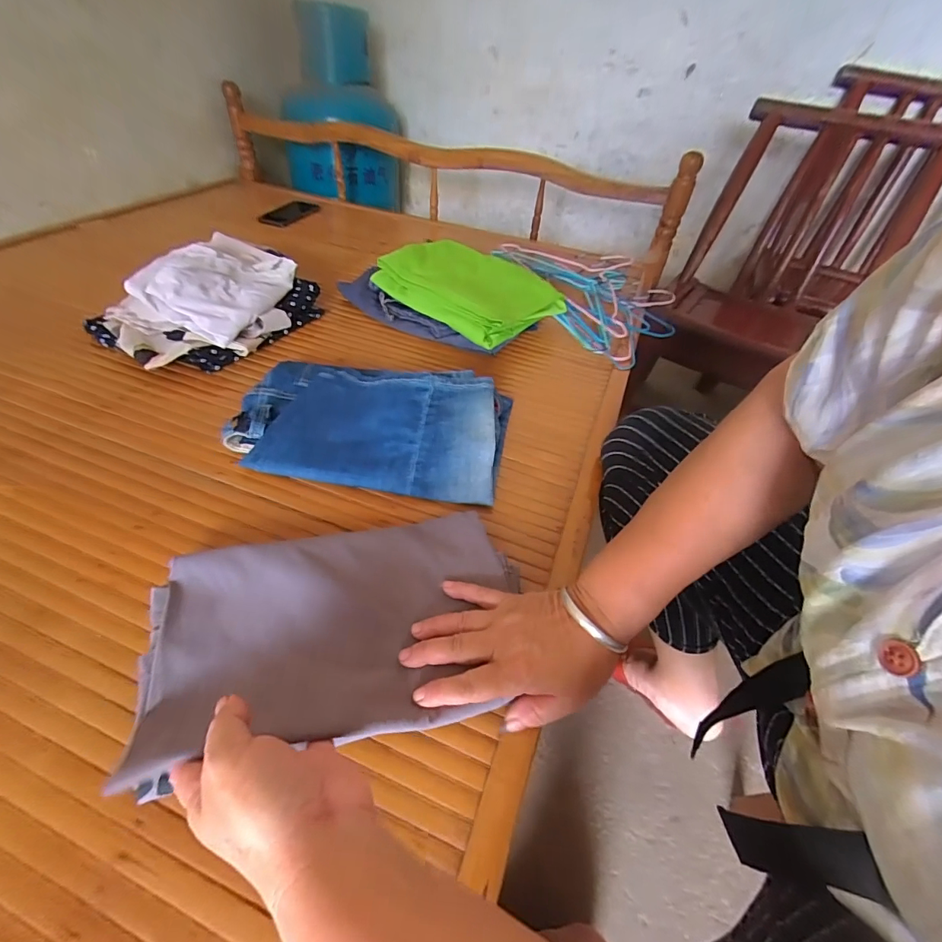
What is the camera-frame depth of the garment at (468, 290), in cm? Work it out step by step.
Edges: (372, 277), (565, 309)
Actual size across the view ≈ 33.0 cm
Size in pixels = √((565 − 372)² + (309 − 277)²) = 196 px
Focal length ≈ 440 px
Depth = focal length × actual size ÷ size in pixels = 440 × 33.0 ÷ 196 = 74.1 cm
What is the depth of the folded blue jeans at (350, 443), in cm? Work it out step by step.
Edges: (225, 423), (499, 468)
Actual size across the view ≈ 33.0 cm
Size in pixels = √((499 − 225)² + (468 − 423)²) = 278 px
Depth = focal length × actual size ÷ size in pixels = 440 × 33.0 ÷ 278 = 52.2 cm
